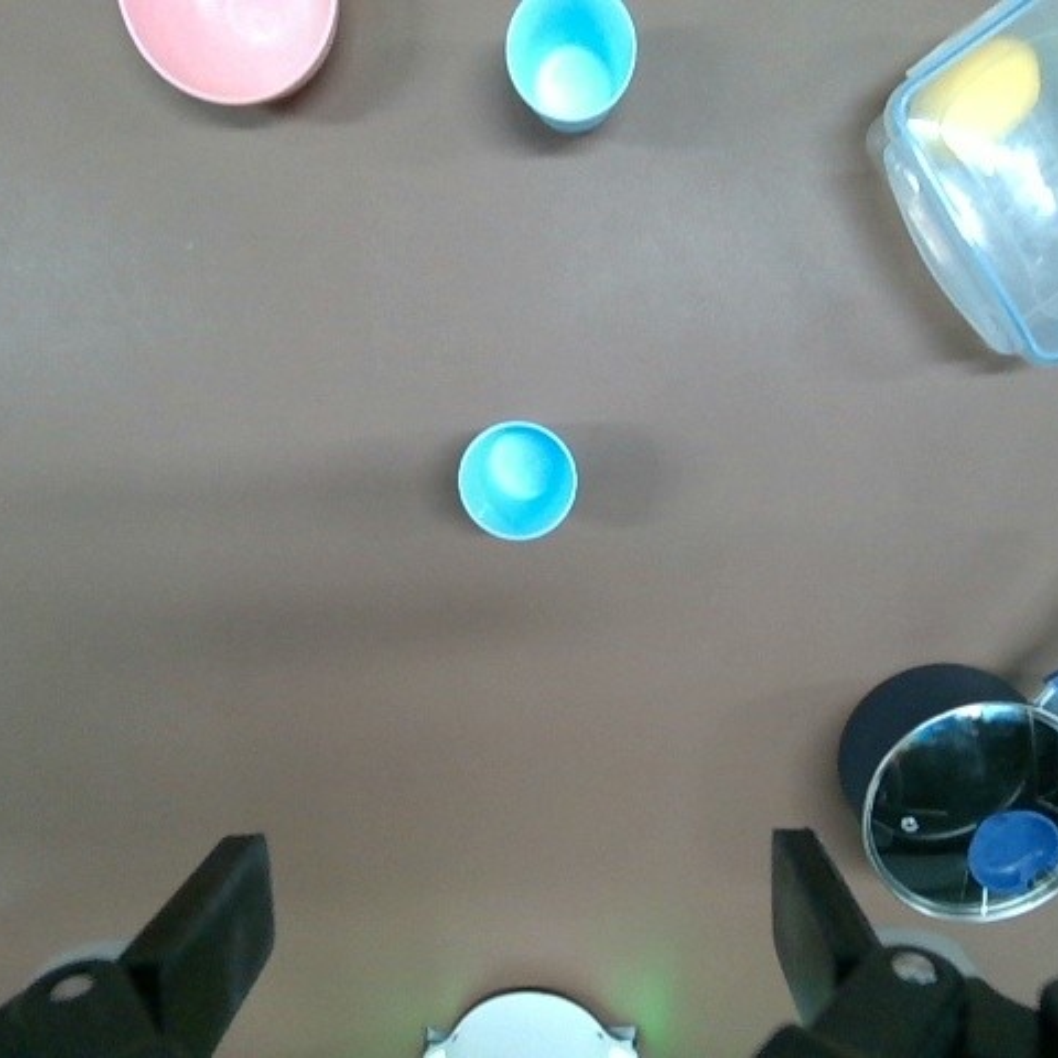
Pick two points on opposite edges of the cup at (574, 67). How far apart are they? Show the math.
Real span: about 7.7 cm
Edges: (508, 67), (633, 67)
Span in the image = 633 - 508 = 125 px
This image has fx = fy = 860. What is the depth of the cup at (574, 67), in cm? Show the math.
Depth = focal length * real span / span in the image = 860 * 7.7 / 125 = 53.0 cm
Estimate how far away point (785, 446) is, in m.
0.624
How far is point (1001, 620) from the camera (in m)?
0.652
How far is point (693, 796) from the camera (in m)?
0.691
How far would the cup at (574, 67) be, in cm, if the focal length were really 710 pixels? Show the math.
Depth = focal length * real span / span in the image = 710 * 7.7 / 125 = 43.7 cm
